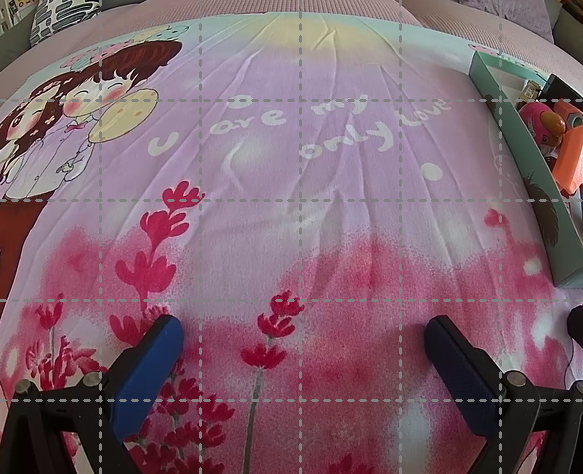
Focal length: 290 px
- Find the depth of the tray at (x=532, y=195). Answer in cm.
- 13.4 cm
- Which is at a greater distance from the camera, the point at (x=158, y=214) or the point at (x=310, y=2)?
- the point at (x=310, y=2)
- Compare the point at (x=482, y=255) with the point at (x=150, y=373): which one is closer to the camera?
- the point at (x=150, y=373)
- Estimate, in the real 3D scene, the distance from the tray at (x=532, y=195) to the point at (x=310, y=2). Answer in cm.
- 44.5 cm
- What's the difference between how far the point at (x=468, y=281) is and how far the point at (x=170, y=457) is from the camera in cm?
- 3.5 cm
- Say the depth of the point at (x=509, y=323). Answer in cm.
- 9.9 cm
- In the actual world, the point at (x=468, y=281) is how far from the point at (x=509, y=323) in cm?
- 3.0 cm
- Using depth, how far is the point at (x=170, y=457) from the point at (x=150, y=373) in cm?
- 3.7 cm
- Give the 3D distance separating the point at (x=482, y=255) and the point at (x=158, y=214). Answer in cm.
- 15.9 cm
